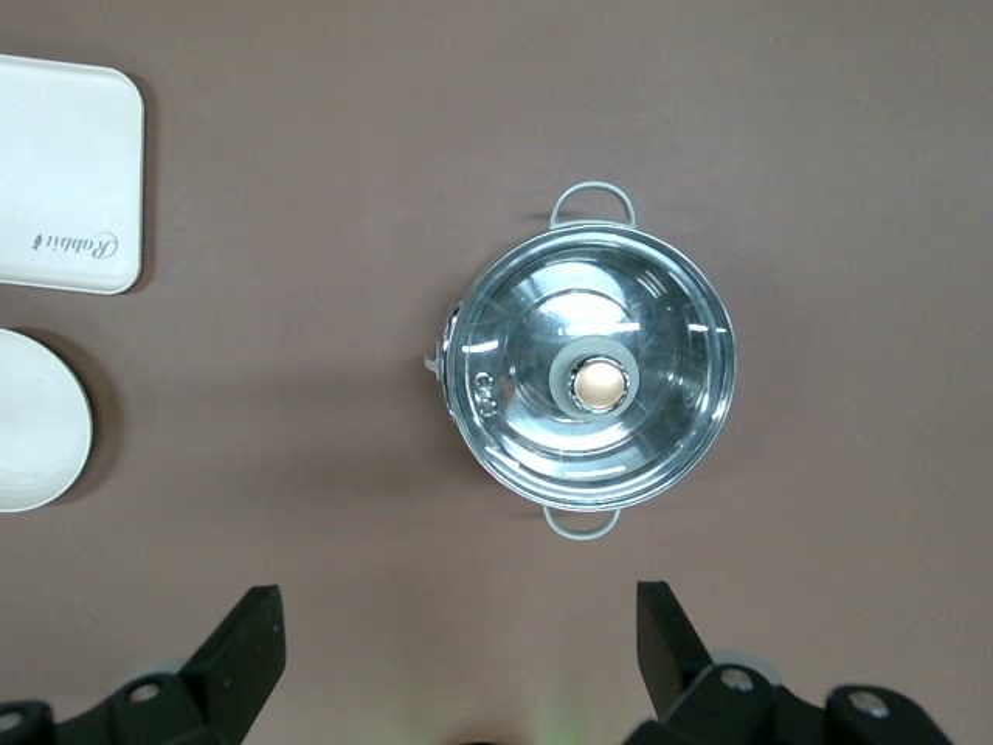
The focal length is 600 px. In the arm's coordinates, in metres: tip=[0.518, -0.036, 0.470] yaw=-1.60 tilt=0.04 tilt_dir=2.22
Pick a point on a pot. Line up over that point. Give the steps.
Pot: pixel (584, 360)
Where the gripper would land: (499, 377)
Gap right in the image ≈ 0.067 m
Gap up in the image ≈ 0.026 m
Image right, in the arm's axes = (cos(yaw), sin(yaw)) = (cos(-1.60), sin(-1.60)) = (-0.029, -1.000)
Image up, in the arm's axes = (-sin(yaw), cos(yaw)) = (1.000, -0.029)
Move = gap right × image right + gap up × image up = 0.067 × (-0.029, -1.000) + 0.026 × (1.000, -0.029) = (0.024, -0.068) m
New position = tip + move = (0.518, -0.036) + (0.024, -0.068) = (0.542, -0.104) m
Distance to move = √(0.024² + (-0.068)²) = 0.072 m
Lined up already (within 0.02 m)? 0.072 ≥ 0.02, so no
